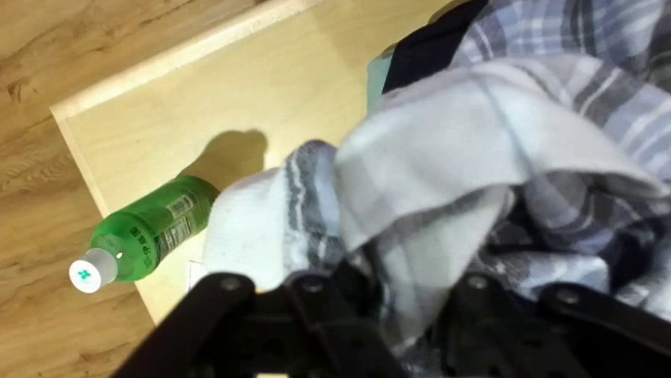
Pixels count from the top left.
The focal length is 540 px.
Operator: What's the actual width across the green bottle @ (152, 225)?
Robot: 5.9 cm.
